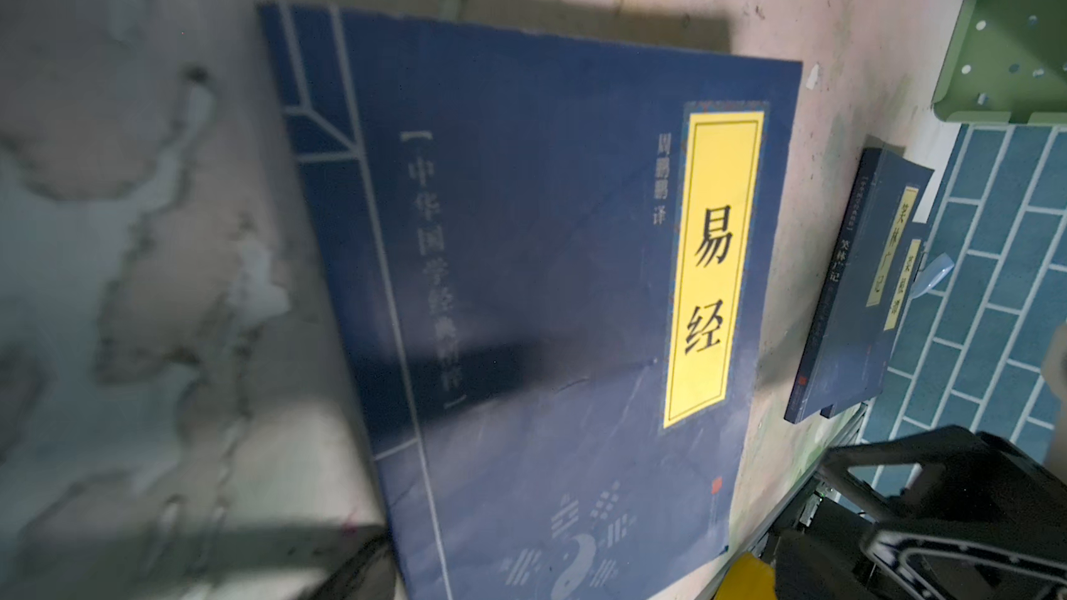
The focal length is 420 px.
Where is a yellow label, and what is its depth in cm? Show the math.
Location: (726, 135)
Edge pixels: (693, 413), (727, 112)
Span in the image = sqrt((727 - 693)^2 + (413 - 112)^2) = 303 px
Actual span: about 8.7 cm
Depth = focal length * actual span / span in the image = 420 * 8.7 / 303 = 12.1 cm
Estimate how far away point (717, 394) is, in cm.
14.8
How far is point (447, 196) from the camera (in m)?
0.070
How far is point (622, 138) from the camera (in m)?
0.090
